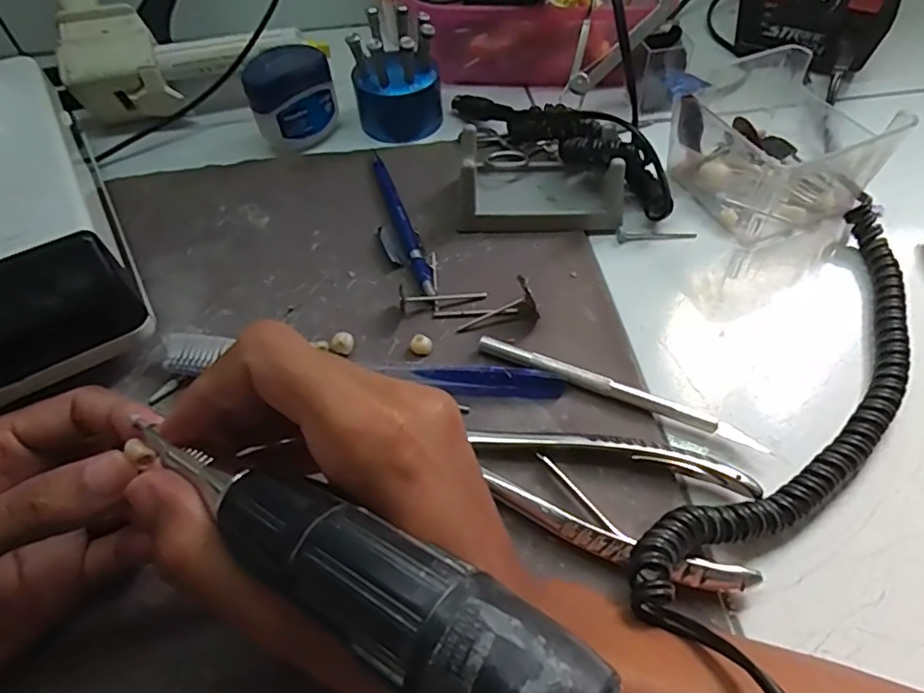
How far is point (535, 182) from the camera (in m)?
0.33
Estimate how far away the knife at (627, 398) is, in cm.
27.5
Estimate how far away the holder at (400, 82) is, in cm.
40.1
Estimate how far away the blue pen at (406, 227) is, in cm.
34.9
